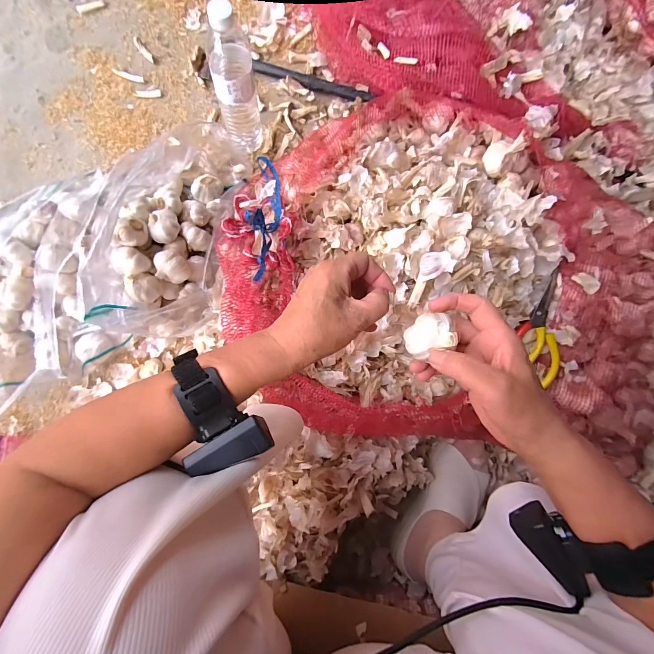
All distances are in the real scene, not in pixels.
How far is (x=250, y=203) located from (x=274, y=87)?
0.901 feet

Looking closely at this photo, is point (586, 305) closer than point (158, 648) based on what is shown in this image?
No

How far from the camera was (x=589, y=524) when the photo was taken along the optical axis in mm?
258

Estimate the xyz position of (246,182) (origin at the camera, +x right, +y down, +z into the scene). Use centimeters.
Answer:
(-13.3, -23.5, 54.2)

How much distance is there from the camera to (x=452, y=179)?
0.484m

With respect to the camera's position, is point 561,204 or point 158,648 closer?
point 158,648

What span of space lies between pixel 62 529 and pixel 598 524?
365 mm

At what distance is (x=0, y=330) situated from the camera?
52.8cm

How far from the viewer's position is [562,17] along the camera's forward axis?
23.05 inches

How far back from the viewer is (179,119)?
622 mm

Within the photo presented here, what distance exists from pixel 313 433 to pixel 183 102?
2.108 ft

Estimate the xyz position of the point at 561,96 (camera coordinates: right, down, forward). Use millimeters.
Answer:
(374, -370, 576)

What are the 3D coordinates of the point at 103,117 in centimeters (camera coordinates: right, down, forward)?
(-42.1, -39.1, 61.0)

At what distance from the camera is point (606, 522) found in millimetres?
251

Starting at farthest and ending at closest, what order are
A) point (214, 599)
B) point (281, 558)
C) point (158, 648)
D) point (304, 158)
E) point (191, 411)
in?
point (304, 158), point (281, 558), point (191, 411), point (214, 599), point (158, 648)

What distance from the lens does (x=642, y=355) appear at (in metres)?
0.580

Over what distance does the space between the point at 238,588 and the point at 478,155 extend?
62.2 centimetres

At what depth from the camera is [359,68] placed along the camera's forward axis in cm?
59.3

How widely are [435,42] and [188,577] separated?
72.0 cm

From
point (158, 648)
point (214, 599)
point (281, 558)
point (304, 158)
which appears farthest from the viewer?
point (304, 158)

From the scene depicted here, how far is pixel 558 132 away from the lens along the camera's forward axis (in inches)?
22.98

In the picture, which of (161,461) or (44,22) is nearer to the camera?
(161,461)

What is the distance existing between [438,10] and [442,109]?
0.134 meters
